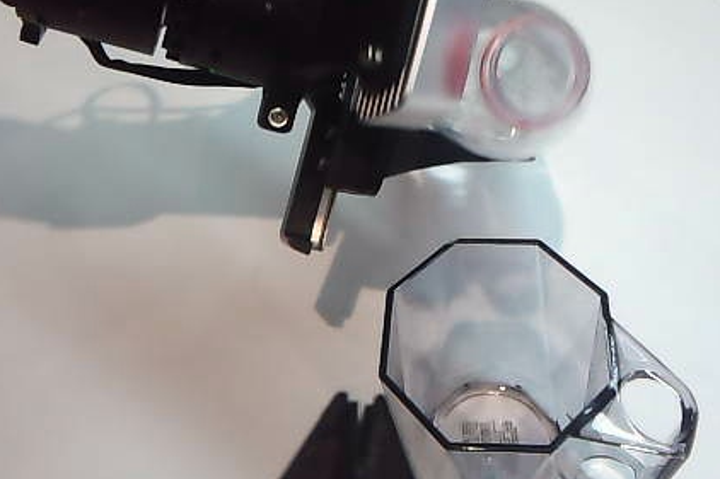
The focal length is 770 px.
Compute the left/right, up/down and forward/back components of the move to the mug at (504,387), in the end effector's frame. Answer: Right: 3.5 centimetres / down: 19.4 centimetres / forward: 17.0 centimetres
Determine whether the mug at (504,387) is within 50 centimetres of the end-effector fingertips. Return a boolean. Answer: True
